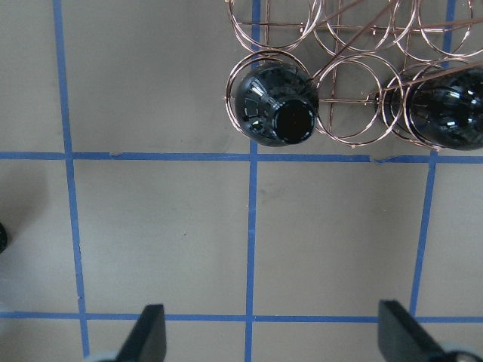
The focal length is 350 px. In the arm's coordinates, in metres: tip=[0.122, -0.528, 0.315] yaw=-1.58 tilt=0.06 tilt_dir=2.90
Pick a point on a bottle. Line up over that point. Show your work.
Bottle: pixel (443, 105)
Where the gripper would land: (256, 188)
Offset right in the picture ≈ 0.154 m
Offset up in the picture ≈ 0.098 m
Picture right, in the arm's axes = (cos(yaw), sin(yaw)) = (cos(-1.58), sin(-1.58)) = (-0.009, -1.000)
Picture up, in the arm's axes = (-sin(yaw), cos(yaw)) = (1.000, -0.009)
Move = offset right * picture right + offset up * picture up = 0.154 * (-0.009, -1.000) + 0.098 * (1.000, -0.009) = (0.097, -0.155) m
New position = tip + move = (0.122, -0.528) + (0.097, -0.155) = (0.219, -0.683) m
Distance to move = sqrt(0.097^2 + (-0.155)^2) = 0.183 m
Lined up before the move (within 0.02 m)? 0.183 >= 0.02, so no
